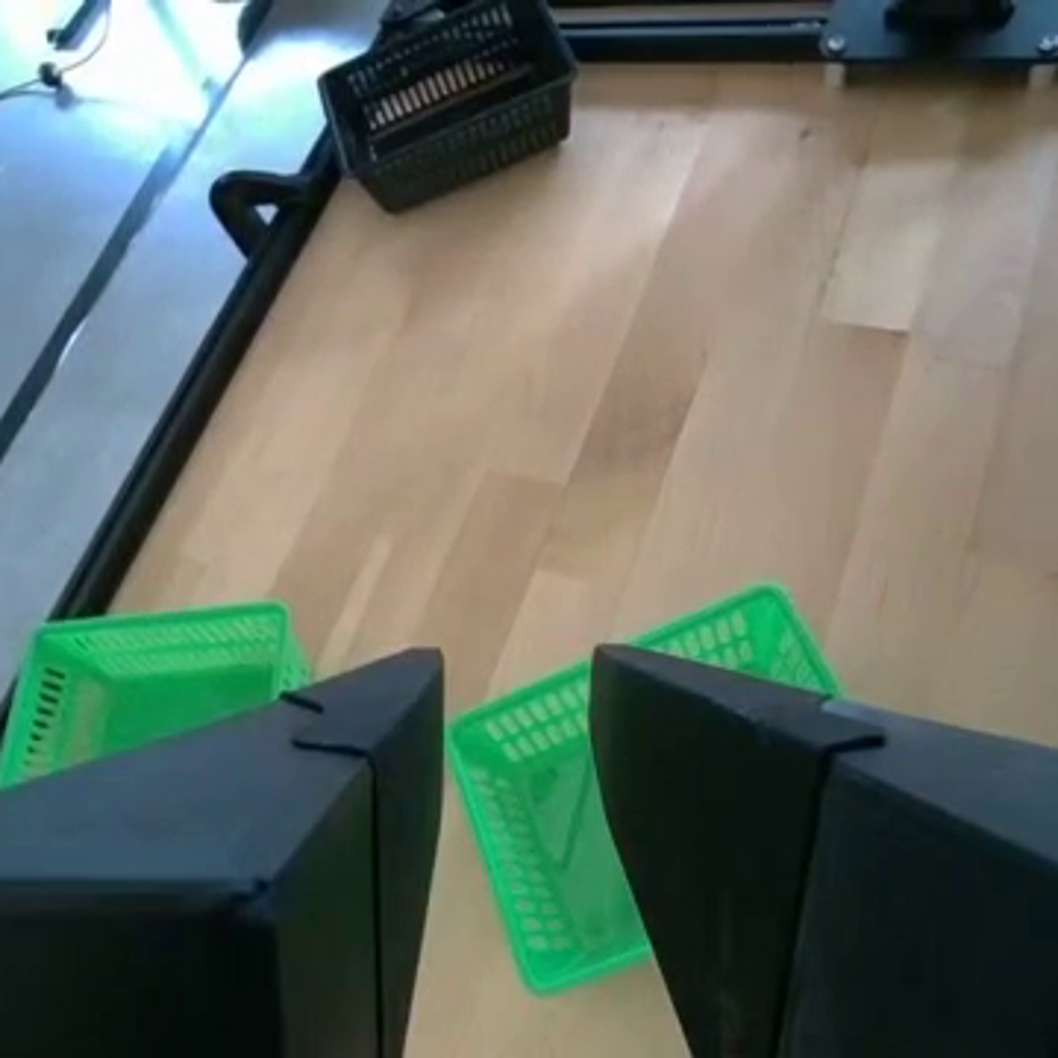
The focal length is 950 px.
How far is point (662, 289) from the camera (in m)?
0.542
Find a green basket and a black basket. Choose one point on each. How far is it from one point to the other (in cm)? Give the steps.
Green basket: pixel (133, 677), depth ≈ 53.6 cm
Black basket: pixel (486, 119), depth ≈ 59.5 cm
Gap across the image ≈ 39.7 cm
Depth gap = 59.5 − 53.6 = 5.9 cm
Straight-line distance = √(gap across the image² + depth gap²) = √(39.7² + 5.9²) = 40.1 cm
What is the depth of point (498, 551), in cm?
50.3
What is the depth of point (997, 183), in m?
0.498
